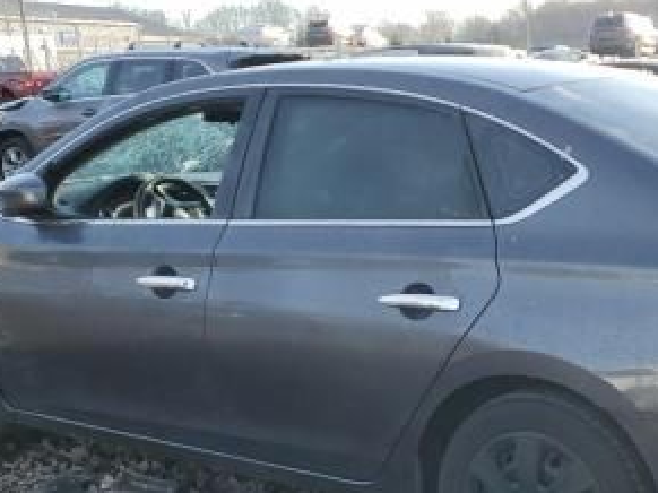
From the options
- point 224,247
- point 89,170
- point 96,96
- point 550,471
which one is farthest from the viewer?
point 96,96

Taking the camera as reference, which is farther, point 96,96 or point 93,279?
point 96,96

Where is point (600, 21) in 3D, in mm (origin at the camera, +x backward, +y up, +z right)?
(-40943, 7862, 9494)

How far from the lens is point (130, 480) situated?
186 inches

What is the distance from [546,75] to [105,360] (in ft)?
6.27

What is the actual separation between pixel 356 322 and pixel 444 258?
366 millimetres

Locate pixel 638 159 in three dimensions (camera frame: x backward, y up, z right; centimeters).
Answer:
(-324, 25, 87)

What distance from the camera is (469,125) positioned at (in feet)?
11.7

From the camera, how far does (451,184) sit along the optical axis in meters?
3.56

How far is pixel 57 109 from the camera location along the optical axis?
14.9 metres

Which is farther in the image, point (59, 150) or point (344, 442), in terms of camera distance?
point (59, 150)

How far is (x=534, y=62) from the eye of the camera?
162 inches

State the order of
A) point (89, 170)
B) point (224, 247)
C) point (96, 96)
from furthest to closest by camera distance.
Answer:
point (96, 96)
point (89, 170)
point (224, 247)

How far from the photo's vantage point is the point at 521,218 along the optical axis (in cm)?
334

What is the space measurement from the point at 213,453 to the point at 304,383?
21.9 inches

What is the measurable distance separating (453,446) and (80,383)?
168 centimetres

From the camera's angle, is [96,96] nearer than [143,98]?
No

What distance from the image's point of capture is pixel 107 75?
582 inches

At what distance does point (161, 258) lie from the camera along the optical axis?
4.18 meters

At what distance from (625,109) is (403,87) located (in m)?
0.71

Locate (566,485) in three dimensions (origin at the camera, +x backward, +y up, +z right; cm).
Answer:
(-325, -68, 68)

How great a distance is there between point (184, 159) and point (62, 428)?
1.17 meters

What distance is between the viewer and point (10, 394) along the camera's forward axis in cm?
484
